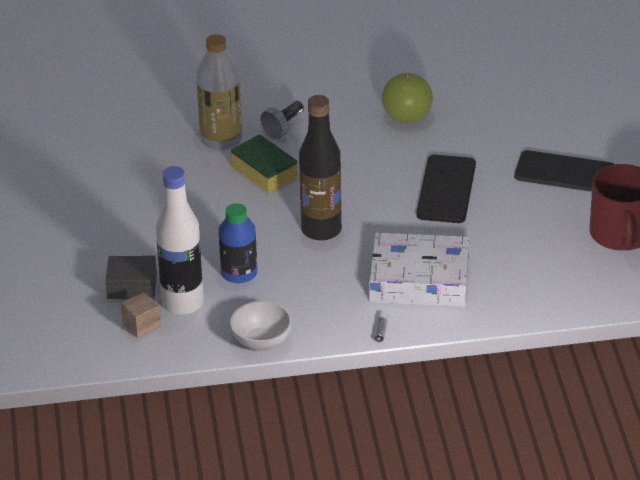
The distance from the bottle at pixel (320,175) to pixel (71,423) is 1.01 m.
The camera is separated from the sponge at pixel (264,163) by 3.66 m.
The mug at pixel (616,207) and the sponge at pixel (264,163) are 0.54 m apart.
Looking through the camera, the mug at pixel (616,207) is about 3.49 m away.
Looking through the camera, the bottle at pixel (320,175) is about 3.49 m away.
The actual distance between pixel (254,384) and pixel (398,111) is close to 0.81 m.
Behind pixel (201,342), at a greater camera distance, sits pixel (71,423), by 0.90 m.
